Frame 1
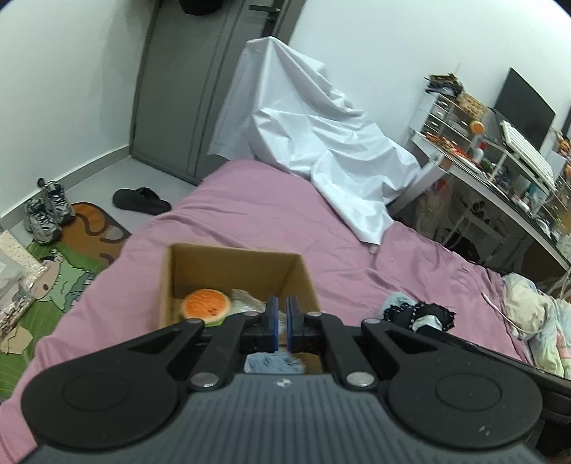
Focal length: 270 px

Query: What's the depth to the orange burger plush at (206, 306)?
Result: It's about 28.5 cm away.
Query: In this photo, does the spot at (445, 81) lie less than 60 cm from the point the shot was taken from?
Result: No
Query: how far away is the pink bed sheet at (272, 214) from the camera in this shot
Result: The camera is 52.2 cm from the pink bed sheet at (272, 214).
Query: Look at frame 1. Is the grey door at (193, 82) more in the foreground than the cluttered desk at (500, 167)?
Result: No
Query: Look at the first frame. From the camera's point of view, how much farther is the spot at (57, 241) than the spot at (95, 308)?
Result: The spot at (57, 241) sits 50.8 cm further back.
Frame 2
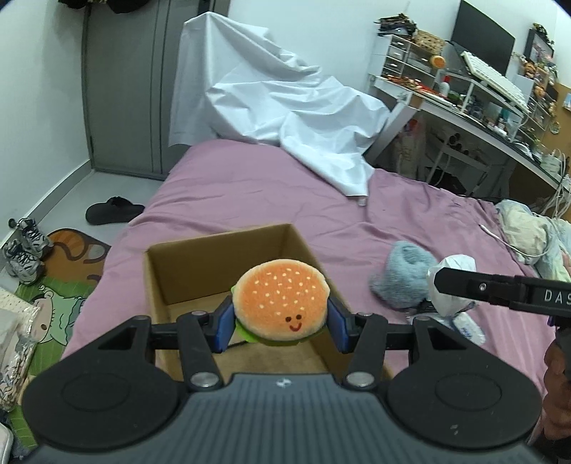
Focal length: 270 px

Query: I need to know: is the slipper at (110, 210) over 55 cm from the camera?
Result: Yes
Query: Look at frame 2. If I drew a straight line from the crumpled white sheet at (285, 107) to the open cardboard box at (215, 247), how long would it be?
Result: Close to 59.8 cm.
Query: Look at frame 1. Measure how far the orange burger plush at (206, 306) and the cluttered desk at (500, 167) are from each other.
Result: Straight line: 105.0 cm.
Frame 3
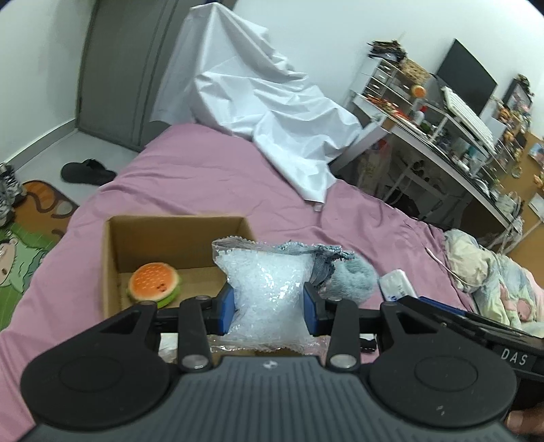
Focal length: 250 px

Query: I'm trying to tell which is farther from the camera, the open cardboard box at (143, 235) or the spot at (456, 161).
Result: the spot at (456, 161)
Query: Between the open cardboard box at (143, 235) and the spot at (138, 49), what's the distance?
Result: I get 116.8 cm.
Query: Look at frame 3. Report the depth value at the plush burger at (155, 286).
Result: Maybe 24.2 cm.
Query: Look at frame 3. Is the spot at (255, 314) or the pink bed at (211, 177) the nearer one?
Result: the spot at (255, 314)
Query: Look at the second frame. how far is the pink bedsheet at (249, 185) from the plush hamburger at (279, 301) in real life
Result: It's about 38.2 cm.
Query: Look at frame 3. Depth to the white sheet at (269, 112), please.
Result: That's 68.6 cm.
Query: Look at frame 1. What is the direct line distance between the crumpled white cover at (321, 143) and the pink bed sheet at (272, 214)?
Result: My estimate is 37.4 cm.
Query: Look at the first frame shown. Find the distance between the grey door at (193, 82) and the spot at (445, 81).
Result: About 112.2 cm.
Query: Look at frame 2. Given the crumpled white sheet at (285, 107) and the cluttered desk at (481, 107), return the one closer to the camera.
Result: The crumpled white sheet, it seems.
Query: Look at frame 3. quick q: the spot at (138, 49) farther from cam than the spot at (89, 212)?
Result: Yes
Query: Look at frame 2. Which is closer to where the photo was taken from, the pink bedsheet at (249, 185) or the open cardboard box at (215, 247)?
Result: Pretty sure it's the open cardboard box.
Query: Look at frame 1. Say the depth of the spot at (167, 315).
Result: The spot at (167, 315) sits about 23.4 cm away.
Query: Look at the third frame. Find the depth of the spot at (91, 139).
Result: Roughly 111.1 cm from the viewpoint.
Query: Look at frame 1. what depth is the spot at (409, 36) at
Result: Maybe 74.0 cm.
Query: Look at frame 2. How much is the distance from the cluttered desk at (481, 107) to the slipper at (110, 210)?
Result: Looks like 169.5 cm.
